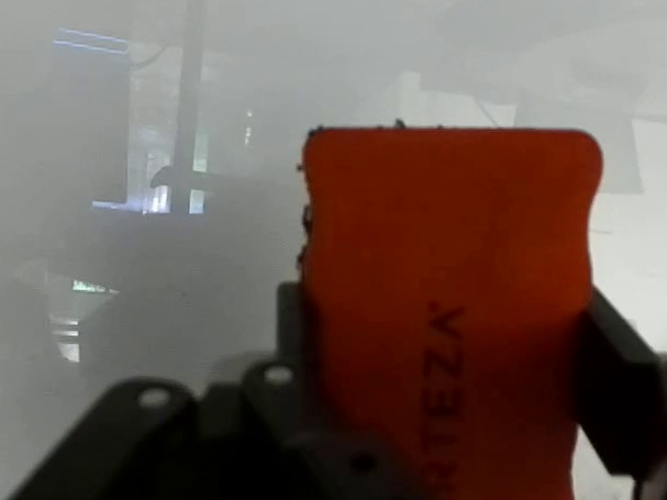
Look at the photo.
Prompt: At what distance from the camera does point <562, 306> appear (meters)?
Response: Point <562, 306> sits about 0.156 meters away.

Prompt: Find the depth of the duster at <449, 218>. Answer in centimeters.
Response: About 15.4 centimeters.

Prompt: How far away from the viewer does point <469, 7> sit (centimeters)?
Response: Estimated at 28.7 centimeters.

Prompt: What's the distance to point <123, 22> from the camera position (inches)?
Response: About 10.1 inches.

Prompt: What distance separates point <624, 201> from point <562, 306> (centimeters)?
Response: 16.0 centimeters or so.

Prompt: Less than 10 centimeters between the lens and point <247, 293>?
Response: no

